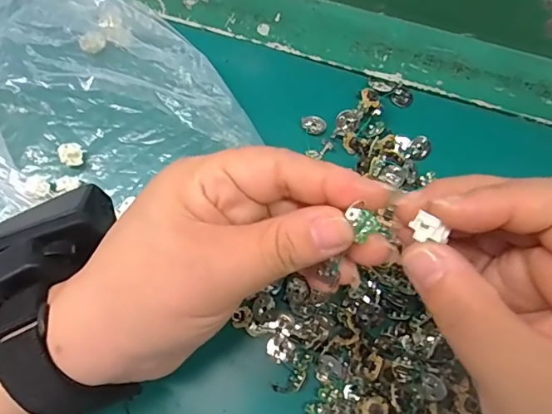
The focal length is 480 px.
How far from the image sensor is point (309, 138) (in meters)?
0.306

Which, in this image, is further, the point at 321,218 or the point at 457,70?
the point at 457,70

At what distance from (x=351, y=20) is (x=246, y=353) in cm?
24.0

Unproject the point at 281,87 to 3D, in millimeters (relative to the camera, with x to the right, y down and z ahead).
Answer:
(4, -79, 318)

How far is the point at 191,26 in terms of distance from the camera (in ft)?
1.091

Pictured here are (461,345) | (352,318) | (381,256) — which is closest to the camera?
(461,345)

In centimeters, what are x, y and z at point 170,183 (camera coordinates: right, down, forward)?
(-3.9, -0.9, 17.7)

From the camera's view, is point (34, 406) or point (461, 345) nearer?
point (461, 345)

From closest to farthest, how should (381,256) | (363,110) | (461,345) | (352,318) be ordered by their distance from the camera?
1. (461,345)
2. (381,256)
3. (352,318)
4. (363,110)

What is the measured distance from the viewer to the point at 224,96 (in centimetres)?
27.6

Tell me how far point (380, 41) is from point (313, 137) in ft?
0.283

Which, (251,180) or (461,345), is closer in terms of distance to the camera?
(461,345)

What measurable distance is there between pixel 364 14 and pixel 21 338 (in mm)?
289

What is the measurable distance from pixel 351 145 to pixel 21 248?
7.59 inches

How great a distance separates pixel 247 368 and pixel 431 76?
0.231m

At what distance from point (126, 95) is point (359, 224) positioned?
21.3cm

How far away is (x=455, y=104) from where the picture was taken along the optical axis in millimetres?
317

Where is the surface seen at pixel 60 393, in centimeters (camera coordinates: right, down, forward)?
(-8.0, 7.0, 17.9)

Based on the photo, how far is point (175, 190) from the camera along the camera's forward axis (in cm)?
17.5

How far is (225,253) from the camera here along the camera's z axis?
166 millimetres

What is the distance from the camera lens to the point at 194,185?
0.569 ft

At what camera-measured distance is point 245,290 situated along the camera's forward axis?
0.169 m

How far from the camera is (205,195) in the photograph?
0.174 m
